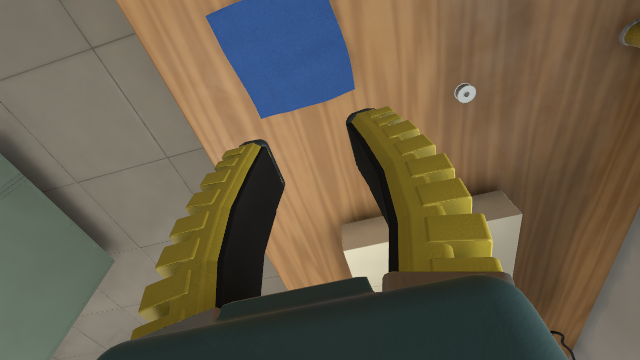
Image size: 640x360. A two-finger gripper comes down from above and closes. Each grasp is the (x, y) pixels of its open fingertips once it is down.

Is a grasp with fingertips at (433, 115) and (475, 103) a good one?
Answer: No

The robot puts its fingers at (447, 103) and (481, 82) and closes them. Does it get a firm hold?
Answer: Yes

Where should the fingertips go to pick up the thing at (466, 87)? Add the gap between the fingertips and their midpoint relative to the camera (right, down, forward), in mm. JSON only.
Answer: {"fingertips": [[449, 105], [478, 76]], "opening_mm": 41, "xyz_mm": [167, -103, 348]}

